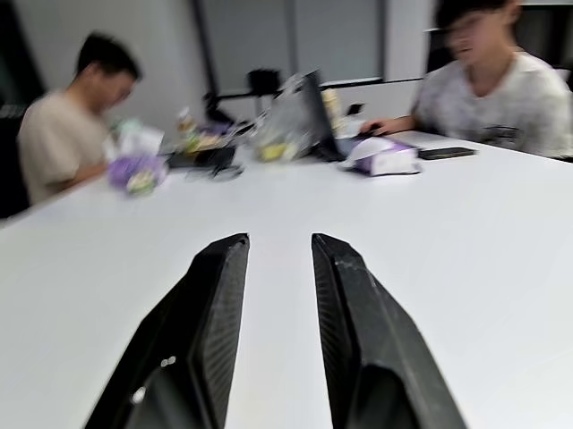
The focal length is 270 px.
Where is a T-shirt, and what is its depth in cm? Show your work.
Location: (63, 138)
Opposite edges: (22, 164), (93, 115)
Apparent size = sqrt((93 - 22)^2 + (164 - 115)^2) = 86 px
Physical size: about 28.5 cm
Distance from the camera = focal length * physical size / apparent size = 270 * 28.5 / 86 = 89.5 cm
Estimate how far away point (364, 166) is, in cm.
63.8
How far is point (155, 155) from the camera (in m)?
0.690
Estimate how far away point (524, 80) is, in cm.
74.5
